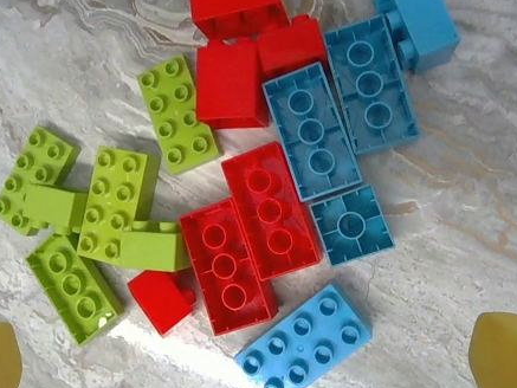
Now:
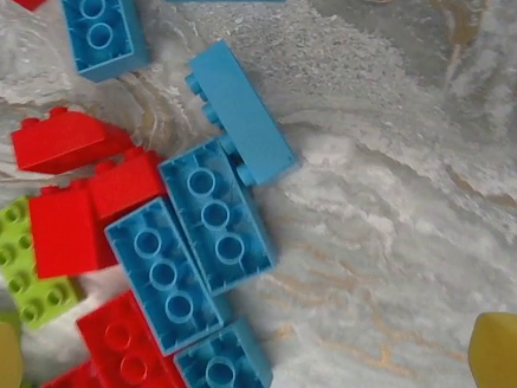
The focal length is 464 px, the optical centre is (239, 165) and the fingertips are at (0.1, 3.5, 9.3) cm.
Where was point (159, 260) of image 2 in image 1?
[308, 119]
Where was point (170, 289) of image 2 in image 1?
[316, 145]
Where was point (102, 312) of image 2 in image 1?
[246, 159]
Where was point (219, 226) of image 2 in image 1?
[371, 94]
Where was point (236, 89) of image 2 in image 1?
out of view
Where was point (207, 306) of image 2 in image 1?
[348, 164]
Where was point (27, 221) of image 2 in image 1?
[185, 75]
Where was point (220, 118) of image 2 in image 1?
out of view
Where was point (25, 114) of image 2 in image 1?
out of view
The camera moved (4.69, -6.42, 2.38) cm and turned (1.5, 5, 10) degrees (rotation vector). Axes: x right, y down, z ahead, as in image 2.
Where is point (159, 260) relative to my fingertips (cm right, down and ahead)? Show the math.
Match in image 1: (308, 119)
Lens distortion: small
Corrected for the turn = (308, 119) rotated by (-1.5, -5, -10) degrees = (259, 124)
Disparity in y = 124 - 260 = -136 px
Pixels from centre = 124 - 165 = -41 px
Depth = (focal length * move down - pixels from centre * move ahead) / disparity = (464 * (-6.42) - (-41) * 2.38) / (-136) = (-2978.88 - (-97.58)) / (-136) = -2881.3 / (-136) = 21.2 cm
Right of the camera = (x - centre x) * depth / focal length = (159 - 239) * 21.2 / 464 = -3.7 cm
Down from the camera = (y - centre y) * depth / focal length = (260 - 165) * 21.2 / 464 = 4.3 cm
Offset = (right, down, depth) - fingertips = (-3.7, 4.3, 21.2) - (0.1, 3.5, 9.3) = (-3.8, 0.8, 11.9) cm
Would closing now pinch that exact spot? no
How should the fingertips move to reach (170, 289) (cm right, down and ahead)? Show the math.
Match in image 1: (316, 145)
Lens distortion: small
Corrected for the turn = (316, 145) rotated by (-1.5, -5, -10) degrees = (272, 148)
Disparity in y = 148 - 289 = -141 px
Pixels from centre = 148 - 165 = -17 px
Depth = (focal length * move down - pixels from centre * move ahead) / disparity = (464 * (-6.42) - (-17) * 2.38) / (-141) = (-2978.88 - (-40.46)) / (-141) = -2938.42 / (-141) = 20.8 cm
Right of the camera = (x - centre x) * depth / focal length = (170 - 239) * 20.8 / 464 = -3.1 cm
Down from the camera = (y - centre y) * depth / focal length = (289 - 165) * 20.8 / 464 = 5.6 cm
Offset = (right, down, depth) - fingertips = (-3.1, 5.6, 20.8) - (0.1, 3.5, 9.3) = (-3.2, 2.1, 11.5) cm
Would closing now pinch that exact spot? no
